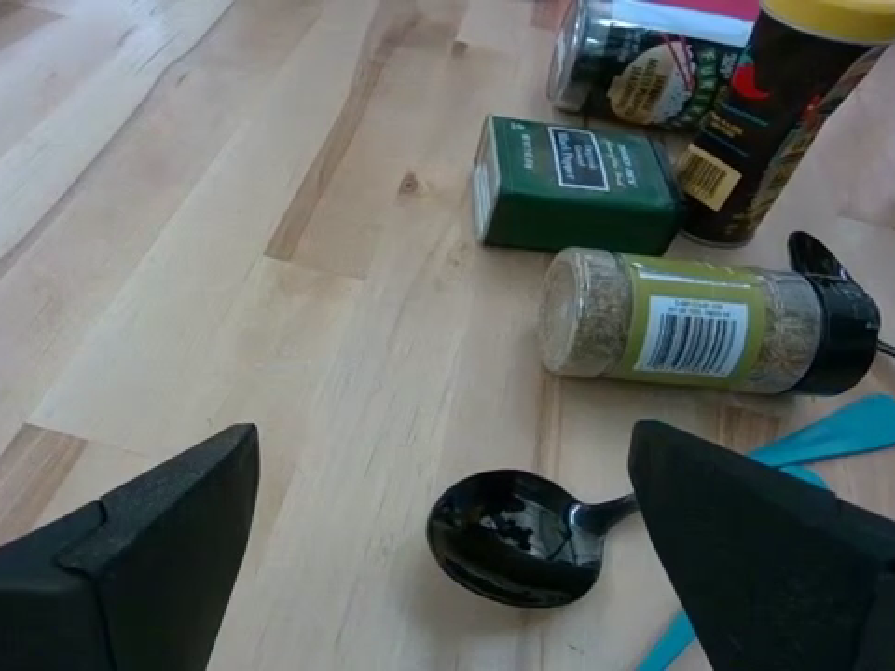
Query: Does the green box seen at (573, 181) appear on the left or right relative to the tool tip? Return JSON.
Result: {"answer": "right"}
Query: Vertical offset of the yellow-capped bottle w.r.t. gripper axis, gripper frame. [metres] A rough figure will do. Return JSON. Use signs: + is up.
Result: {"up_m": 0.06}
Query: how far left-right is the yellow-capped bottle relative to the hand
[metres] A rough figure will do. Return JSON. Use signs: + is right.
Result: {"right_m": 0.14}
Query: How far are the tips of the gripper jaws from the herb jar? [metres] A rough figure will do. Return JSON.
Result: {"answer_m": 0.13}
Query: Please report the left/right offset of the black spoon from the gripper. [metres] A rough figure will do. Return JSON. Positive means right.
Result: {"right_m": 0.02}
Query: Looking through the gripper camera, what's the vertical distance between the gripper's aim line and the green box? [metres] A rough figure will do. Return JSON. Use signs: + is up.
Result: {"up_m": 0.03}
